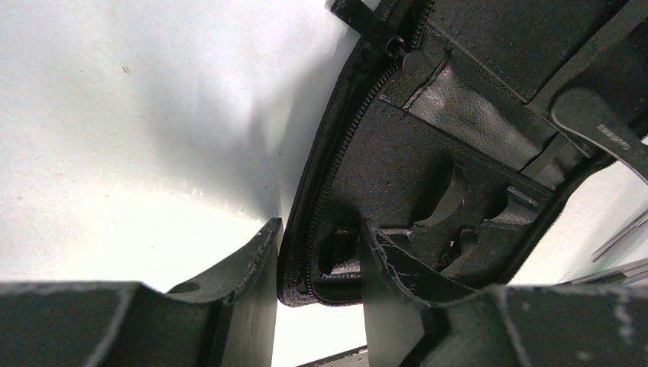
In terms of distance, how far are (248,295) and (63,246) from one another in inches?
3.50

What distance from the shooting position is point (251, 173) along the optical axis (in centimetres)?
13.1

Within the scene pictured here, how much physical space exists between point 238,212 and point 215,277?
2.38 inches

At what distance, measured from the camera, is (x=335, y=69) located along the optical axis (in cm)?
11.9

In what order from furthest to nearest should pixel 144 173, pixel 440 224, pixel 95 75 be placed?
pixel 440 224 → pixel 144 173 → pixel 95 75

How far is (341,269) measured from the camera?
0.160 metres

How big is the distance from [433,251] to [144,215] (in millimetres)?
154

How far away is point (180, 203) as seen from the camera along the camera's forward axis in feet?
0.413

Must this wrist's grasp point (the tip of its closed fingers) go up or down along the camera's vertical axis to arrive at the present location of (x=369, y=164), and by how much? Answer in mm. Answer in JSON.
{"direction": "up", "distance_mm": 27}

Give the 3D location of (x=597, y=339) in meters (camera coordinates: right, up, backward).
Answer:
(0.025, -0.014, -0.030)

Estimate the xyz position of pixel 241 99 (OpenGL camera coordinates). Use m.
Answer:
(-0.029, 0.029, -0.112)

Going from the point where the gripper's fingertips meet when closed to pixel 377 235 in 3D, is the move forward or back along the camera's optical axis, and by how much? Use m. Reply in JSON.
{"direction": "back", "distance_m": 0.033}

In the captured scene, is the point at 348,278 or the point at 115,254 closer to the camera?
the point at 115,254

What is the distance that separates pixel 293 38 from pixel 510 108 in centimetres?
11.4

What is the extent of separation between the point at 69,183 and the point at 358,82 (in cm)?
10.3

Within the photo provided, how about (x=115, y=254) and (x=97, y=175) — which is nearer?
(x=97, y=175)

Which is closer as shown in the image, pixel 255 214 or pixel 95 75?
pixel 95 75

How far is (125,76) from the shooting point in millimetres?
94

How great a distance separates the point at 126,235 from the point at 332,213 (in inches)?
3.21

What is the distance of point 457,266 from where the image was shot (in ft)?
0.699

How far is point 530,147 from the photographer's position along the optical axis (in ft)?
0.607

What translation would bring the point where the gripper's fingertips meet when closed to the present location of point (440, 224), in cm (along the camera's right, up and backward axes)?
(6.6, -0.4, -3.6)

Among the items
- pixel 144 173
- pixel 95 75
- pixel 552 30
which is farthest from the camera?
pixel 552 30

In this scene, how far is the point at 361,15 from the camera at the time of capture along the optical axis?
110 mm

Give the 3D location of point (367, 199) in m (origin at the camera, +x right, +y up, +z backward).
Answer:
(0.019, -0.007, -0.152)

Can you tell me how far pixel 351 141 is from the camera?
0.131 meters

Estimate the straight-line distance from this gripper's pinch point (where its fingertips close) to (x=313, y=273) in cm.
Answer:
2.3
